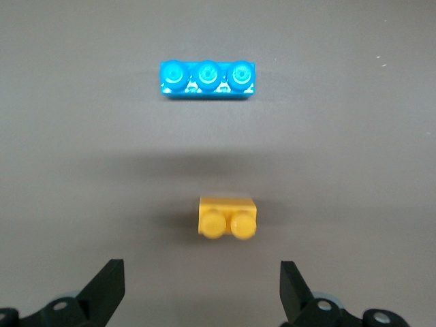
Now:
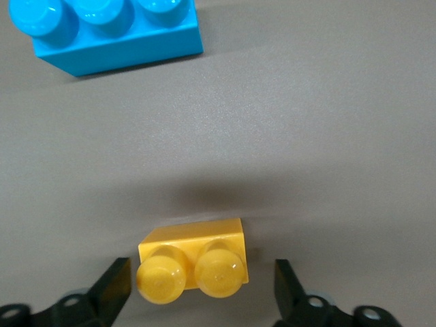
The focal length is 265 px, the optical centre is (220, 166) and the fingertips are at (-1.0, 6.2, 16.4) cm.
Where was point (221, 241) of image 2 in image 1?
[244, 210]
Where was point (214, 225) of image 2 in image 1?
[238, 201]
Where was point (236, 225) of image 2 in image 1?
[251, 202]
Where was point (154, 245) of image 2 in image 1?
[208, 207]
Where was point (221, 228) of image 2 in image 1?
[243, 203]
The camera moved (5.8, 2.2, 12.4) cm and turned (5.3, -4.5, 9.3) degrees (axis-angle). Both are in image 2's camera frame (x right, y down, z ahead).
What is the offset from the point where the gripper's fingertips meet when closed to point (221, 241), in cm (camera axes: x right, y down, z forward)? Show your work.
In image 1: (244, 210)
Lens distortion: small
With the camera's turn undone = (244, 210) rotated by (-5.3, 4.5, -9.3) degrees = (275, 230)
Shift in x = 275 - 221 = 54 px
Pixels from centre = 275 - 220 = 55 px
Depth = (focal length * move right - pixels from centre * move ahead) / shift = (265 * 5.8 - 55 * 12.4) / 54 = (1537 - 682) / 54 = 855 / 54 = 15.8 cm
Right of the camera = (x - centre x) * depth / focal length = (221 - 220) * 15.8 / 265 = 0.1 cm
Down from the camera = (y - centre y) * depth / focal length = (241 - 166) * 15.8 / 265 = 4.5 cm
From the fingertips = (right, down, depth) - fingertips = (0.1, 4.5, 15.8) - (-1.0, 6.2, 16.4) = (1.1, -1.7, -0.6) cm
Would closing now pinch that exact spot? maybe
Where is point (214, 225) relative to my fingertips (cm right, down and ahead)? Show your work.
In image 1: (238, 201)
Lens distortion: small
With the camera's turn undone = (238, 201) rotated by (-5.3, 4.5, -9.3) degrees = (267, 221)
Shift in x = 267 - 214 = 53 px
Pixels from centre = 267 - 220 = 47 px
Depth = (focal length * move right - pixels from centre * move ahead) / shift = (265 * 5.8 - 47 * 12.4) / 53 = (1537 - 582.8) / 53 = 954.2 / 53 = 18.0 cm
Right of the camera = (x - centre x) * depth / focal length = (214 - 220) * 18.0 / 265 = -0.4 cm
Down from the camera = (y - centre y) * depth / focal length = (225 - 166) * 18.0 / 265 = 4.0 cm
From the fingertips = (right, down, depth) - fingertips = (-0.4, 4.0, 18.0) - (-1.0, 6.2, 16.4) = (0.6, -2.2, 1.6) cm
Would closing now pinch that exact spot? no
